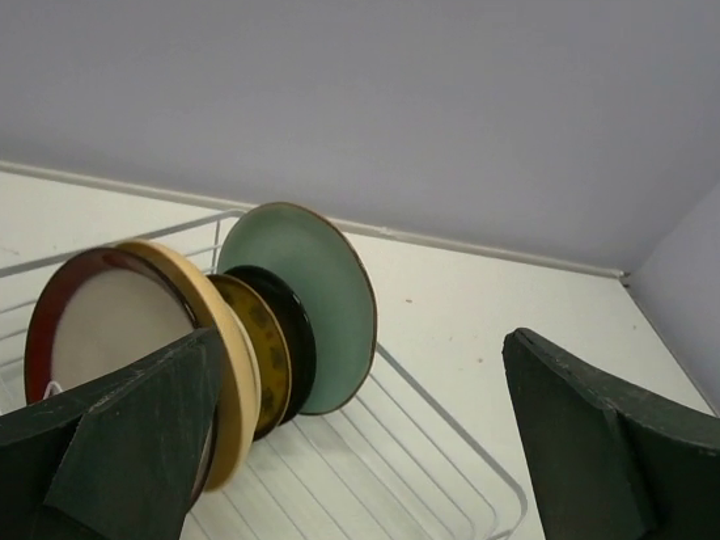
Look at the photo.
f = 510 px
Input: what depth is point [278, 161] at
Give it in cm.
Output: 71.9 centimeters
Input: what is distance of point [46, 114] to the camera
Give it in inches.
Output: 24.6 inches
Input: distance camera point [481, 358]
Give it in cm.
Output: 68.0 centimeters
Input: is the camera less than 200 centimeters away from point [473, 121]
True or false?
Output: true
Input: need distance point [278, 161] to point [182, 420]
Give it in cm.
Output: 63.0 centimeters
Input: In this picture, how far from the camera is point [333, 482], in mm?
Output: 480 millimeters
